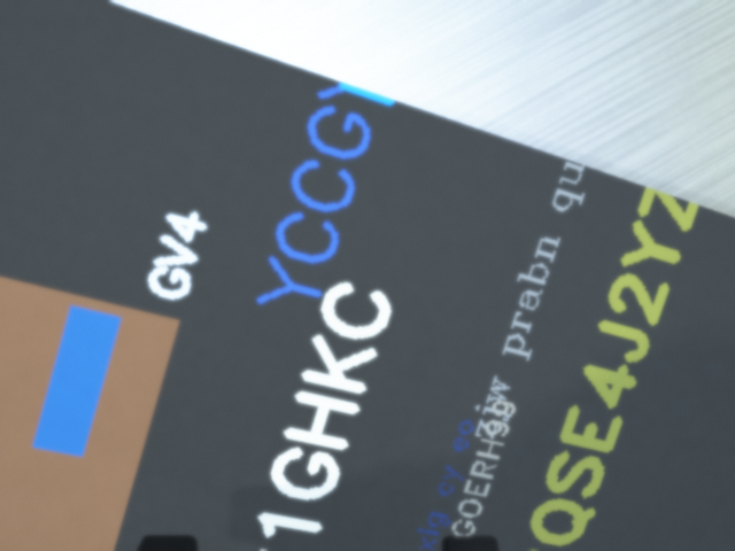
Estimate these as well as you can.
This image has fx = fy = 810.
I want to know how far the book at (340,318) is from point (639,351). I need it in millimetres. Return JSON.

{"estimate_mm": 53}

the camera and point (84,437) less than 200 mm apart? Return JSON.

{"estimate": true}

The book at (340,318) closer than 250 mm to the lens? Return JSON.

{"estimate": true}

Find the distance between point (177,216) and the camera. I need it in millimetres. Return JSON.

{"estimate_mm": 119}

